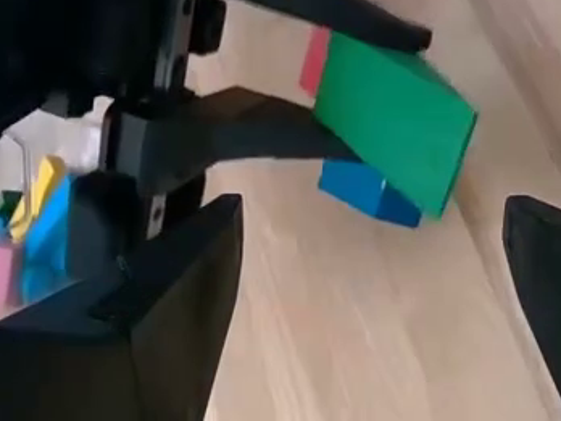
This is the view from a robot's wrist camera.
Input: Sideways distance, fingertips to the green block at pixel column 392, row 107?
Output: 0.7 centimetres right
